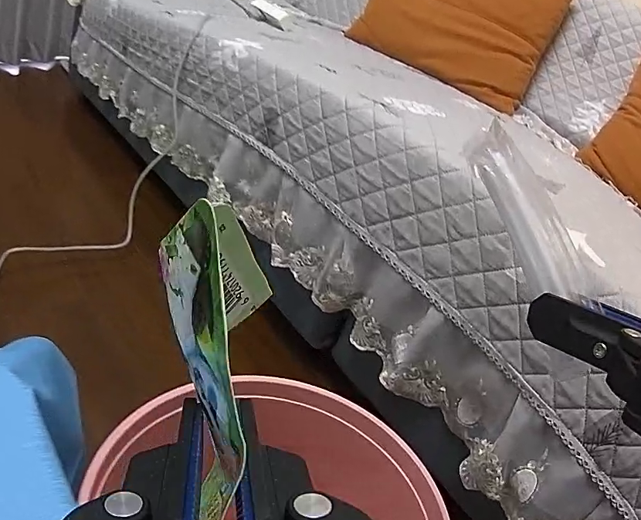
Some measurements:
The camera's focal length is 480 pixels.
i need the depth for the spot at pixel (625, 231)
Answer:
Approx. 561 millimetres
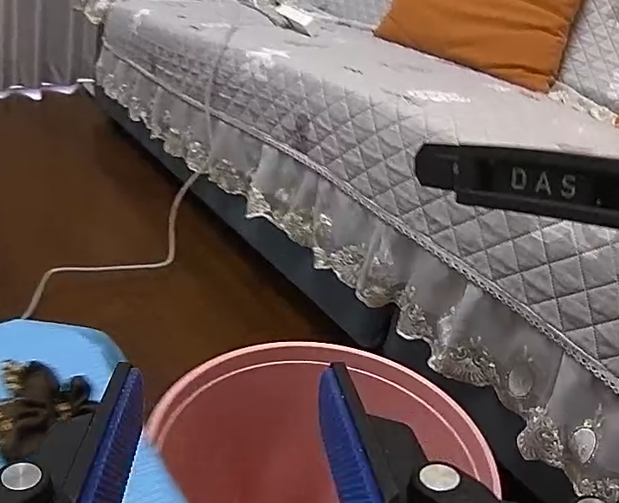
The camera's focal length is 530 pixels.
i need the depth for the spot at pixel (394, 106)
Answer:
Approx. 670 millimetres
